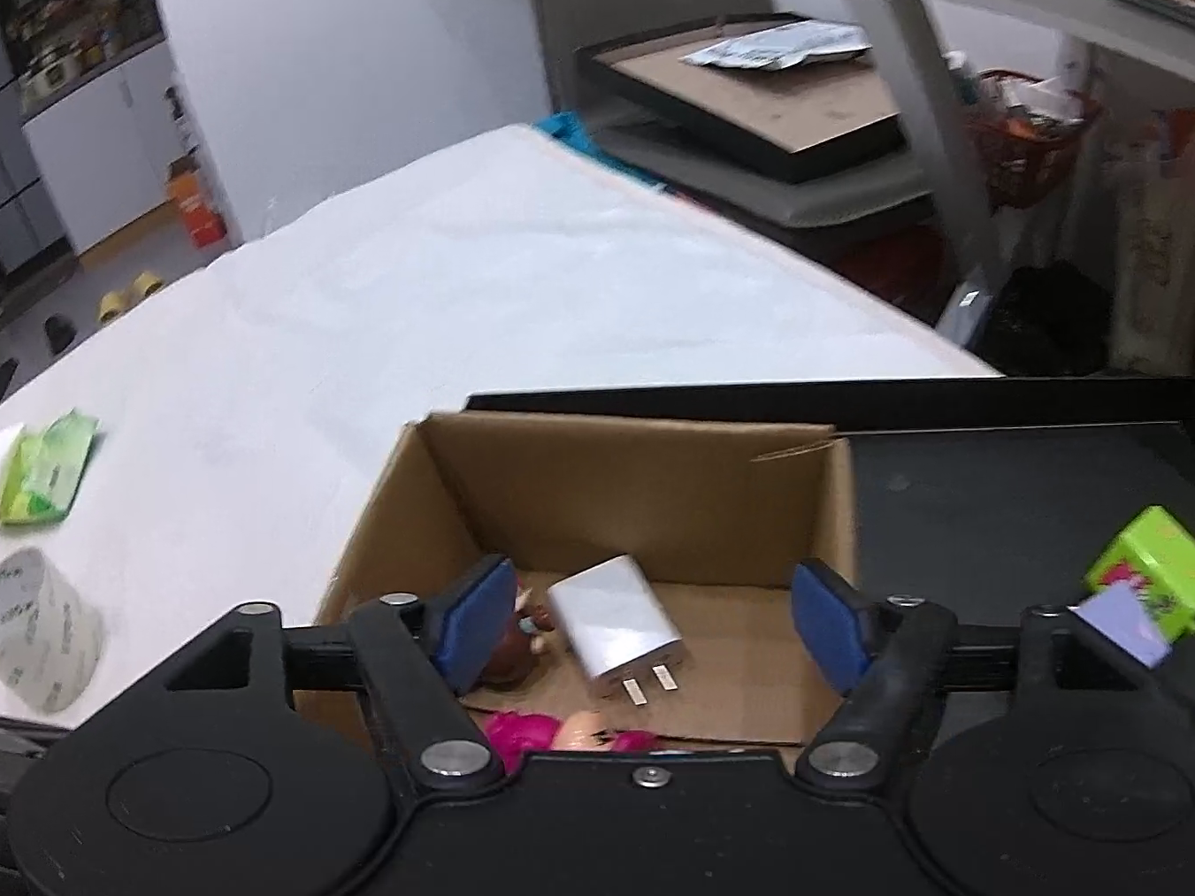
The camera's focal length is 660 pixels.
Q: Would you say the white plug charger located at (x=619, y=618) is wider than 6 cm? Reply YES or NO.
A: NO
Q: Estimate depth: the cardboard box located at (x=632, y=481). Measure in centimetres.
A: ~22.0 cm
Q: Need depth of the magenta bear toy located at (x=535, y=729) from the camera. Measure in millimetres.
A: ~198 mm
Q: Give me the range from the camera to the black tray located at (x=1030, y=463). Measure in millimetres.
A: ~281 mm
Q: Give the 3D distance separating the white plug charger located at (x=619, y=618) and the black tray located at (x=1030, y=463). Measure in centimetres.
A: ~20.7 cm
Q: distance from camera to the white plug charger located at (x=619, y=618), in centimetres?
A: ~22.8 cm
